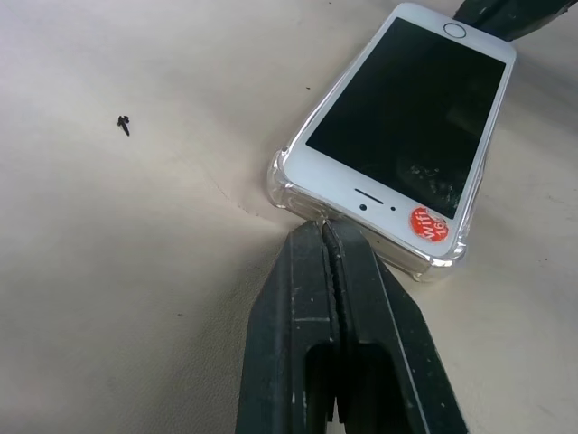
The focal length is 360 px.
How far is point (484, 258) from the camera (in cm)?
11.1
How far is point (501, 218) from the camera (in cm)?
12.1
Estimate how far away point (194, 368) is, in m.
0.08
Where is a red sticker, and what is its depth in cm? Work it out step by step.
Pixel: (428, 223)
Edge pixels: (411, 214), (444, 238)
Span in pixels = √((444 − 411)² + (238 − 214)²) = 41 px
Real span ≈ 1.2 cm
Depth = focal length × real span / span in pixels = 360 × 1.2 / 41 = 10.5 cm
